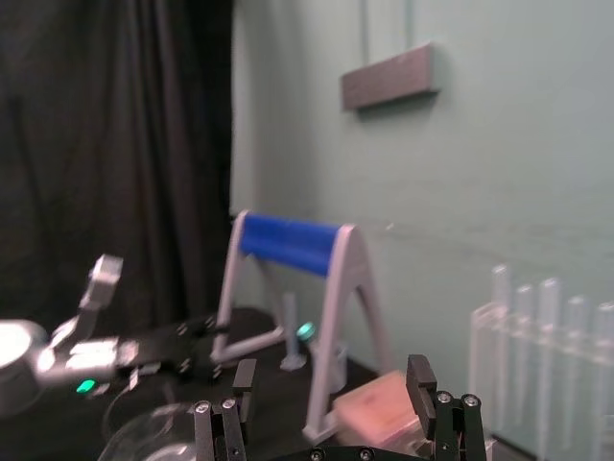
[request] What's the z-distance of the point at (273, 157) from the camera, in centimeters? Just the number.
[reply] 129.5
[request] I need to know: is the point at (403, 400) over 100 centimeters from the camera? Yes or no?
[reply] No.
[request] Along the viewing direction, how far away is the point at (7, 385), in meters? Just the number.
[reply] 0.421
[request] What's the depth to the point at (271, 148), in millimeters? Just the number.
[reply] 1298
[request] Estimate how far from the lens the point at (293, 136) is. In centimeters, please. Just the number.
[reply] 118.8
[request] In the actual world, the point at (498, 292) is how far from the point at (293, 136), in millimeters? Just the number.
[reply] 909
